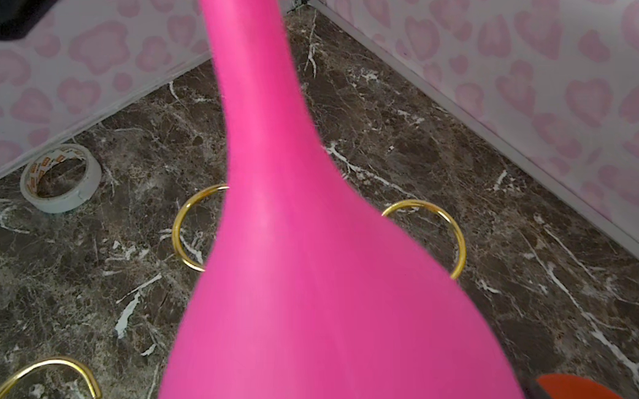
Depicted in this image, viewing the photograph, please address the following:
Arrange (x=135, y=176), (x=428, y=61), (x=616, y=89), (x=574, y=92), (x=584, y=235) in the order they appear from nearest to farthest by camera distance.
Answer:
(x=616, y=89), (x=574, y=92), (x=584, y=235), (x=135, y=176), (x=428, y=61)

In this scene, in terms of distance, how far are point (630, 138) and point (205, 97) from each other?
60.4cm

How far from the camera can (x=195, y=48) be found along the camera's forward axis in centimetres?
76.5

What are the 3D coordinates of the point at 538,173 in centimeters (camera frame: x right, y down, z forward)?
(32.2, -3.7, 57.9)

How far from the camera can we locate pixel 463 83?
630 mm

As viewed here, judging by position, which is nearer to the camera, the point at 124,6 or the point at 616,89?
the point at 616,89

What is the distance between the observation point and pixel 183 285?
52.7cm

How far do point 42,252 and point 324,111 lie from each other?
41.8 cm

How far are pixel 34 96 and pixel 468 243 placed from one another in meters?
0.664

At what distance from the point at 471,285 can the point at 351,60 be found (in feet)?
1.326

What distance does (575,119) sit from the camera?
51.1 centimetres

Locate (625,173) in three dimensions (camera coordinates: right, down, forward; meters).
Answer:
(0.394, -0.032, 0.498)

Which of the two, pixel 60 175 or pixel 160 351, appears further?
pixel 60 175

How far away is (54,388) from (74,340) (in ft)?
0.154

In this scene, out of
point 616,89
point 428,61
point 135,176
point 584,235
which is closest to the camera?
point 616,89

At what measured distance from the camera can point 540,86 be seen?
526 mm

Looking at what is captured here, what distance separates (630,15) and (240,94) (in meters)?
0.502

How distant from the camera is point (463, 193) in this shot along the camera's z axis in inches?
22.38

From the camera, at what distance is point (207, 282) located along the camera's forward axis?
0.072 metres

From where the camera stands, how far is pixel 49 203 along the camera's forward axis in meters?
0.573

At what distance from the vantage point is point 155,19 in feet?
2.243

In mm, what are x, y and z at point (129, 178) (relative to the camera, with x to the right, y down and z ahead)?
(-267, -31, 605)
